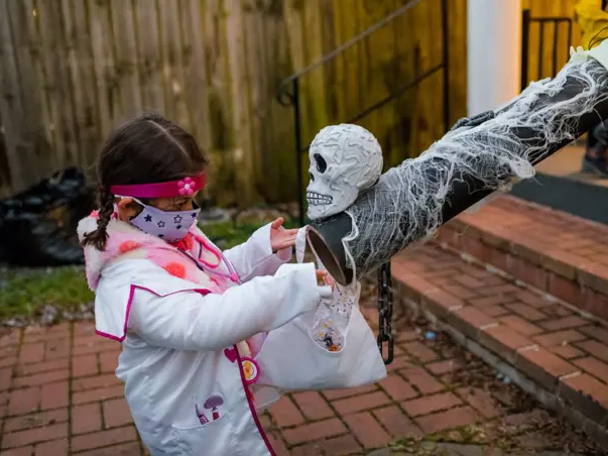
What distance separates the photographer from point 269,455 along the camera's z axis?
1.60 meters

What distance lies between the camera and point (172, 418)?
160cm

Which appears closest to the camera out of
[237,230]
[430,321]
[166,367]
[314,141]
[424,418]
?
[314,141]

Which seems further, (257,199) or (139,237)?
(257,199)

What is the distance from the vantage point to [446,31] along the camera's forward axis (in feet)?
16.2

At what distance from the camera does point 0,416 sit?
3.02m

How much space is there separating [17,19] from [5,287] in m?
2.27

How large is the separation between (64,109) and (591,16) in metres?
4.14

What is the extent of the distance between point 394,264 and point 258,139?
227 cm

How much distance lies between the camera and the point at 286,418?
2.89 metres

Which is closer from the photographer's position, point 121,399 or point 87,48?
point 121,399

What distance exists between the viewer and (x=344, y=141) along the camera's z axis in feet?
4.11

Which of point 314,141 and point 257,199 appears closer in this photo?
point 314,141

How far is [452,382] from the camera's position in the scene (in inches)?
122

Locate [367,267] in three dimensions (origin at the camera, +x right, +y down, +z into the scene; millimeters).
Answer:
(122, 77, 1250)

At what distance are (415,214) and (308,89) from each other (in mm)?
4832

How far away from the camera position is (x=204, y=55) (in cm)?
573

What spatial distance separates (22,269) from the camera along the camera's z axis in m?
4.92

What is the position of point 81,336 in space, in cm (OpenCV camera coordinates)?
(-131, 64, 382)

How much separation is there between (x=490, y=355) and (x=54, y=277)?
3.09 metres

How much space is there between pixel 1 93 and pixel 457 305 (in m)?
4.15

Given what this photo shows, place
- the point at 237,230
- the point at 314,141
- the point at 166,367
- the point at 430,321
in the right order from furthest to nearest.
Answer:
the point at 237,230, the point at 430,321, the point at 166,367, the point at 314,141

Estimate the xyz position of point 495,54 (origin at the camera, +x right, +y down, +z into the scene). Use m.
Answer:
(1.35, -1.22, 4.56)
